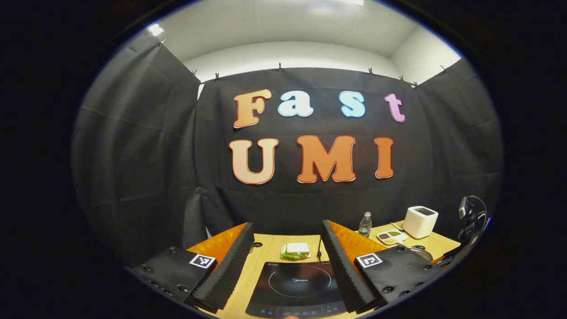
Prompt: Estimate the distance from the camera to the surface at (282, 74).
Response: 104.1 centimetres.

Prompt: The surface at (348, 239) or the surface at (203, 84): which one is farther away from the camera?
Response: The surface at (203, 84).

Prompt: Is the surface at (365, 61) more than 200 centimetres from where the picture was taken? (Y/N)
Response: N.

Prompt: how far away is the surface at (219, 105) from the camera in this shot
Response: 103.7 centimetres.

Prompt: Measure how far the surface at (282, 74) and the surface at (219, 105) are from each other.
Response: 60.7 centimetres.

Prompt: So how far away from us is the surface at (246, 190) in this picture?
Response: 87.8 centimetres.

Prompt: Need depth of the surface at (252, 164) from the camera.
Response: 91.0 centimetres.

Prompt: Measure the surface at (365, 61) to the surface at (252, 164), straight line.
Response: 169.1 centimetres.

